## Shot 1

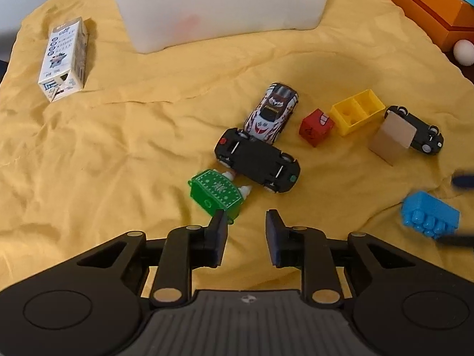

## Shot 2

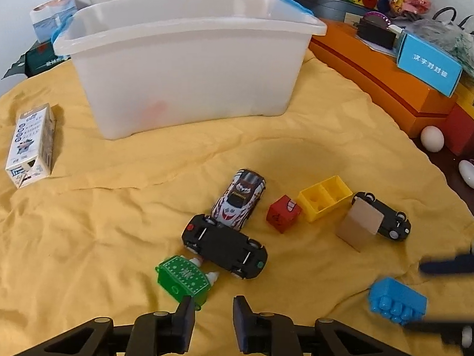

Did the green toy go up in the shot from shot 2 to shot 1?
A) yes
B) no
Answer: A
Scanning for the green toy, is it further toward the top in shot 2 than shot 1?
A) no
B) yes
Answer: A
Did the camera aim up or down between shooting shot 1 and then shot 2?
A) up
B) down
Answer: A
